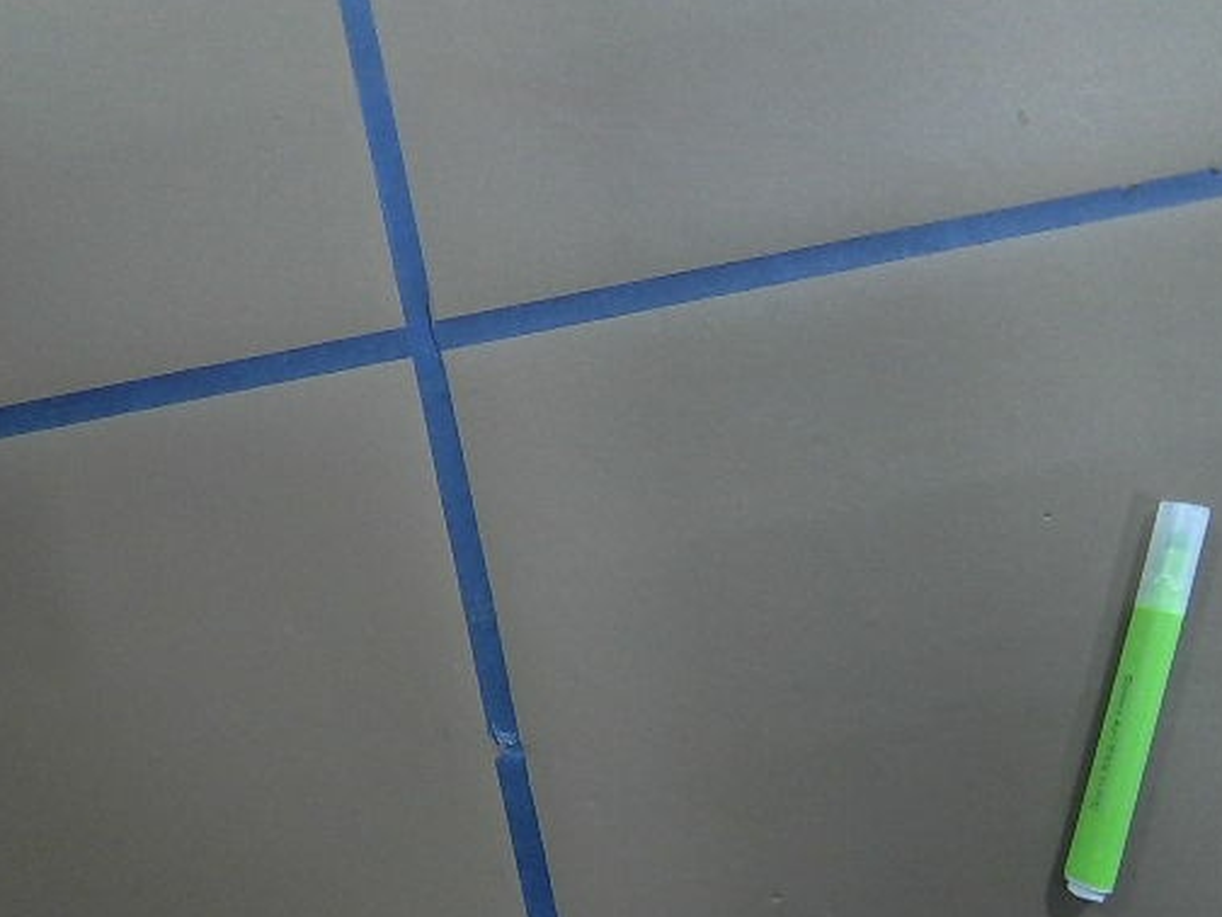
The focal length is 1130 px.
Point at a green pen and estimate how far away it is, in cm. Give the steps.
Location: (1145, 658)
Edge pixels: (1084, 899), (1185, 506)
Apparent size = √((1185 − 1084)² + (899 − 506)²) = 406 px
True size ≈ 13.3 cm
Distance from the camera = focal length × true size ÷ apparent size = 1130 × 13.3 ÷ 406 = 37.0 cm
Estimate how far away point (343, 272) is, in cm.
36.5
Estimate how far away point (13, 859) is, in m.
0.369
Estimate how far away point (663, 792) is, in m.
0.373
